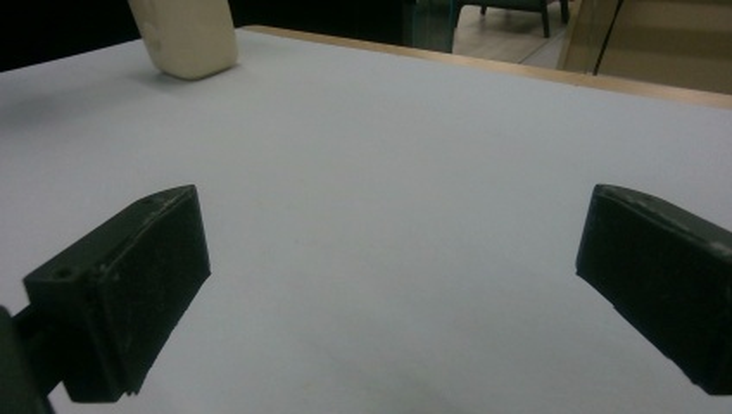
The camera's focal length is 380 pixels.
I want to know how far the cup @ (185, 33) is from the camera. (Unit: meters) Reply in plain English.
0.384 m.

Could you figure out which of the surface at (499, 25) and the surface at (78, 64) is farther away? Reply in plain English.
The surface at (499, 25) is further.

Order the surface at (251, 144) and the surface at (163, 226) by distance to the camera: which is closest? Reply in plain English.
The surface at (163, 226) is closest.

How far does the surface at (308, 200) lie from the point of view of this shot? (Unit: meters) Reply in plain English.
Close to 0.233 m.

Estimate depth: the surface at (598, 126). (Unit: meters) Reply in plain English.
0.289 m.

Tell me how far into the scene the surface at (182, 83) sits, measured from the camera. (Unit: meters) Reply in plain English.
It's about 0.413 m away.

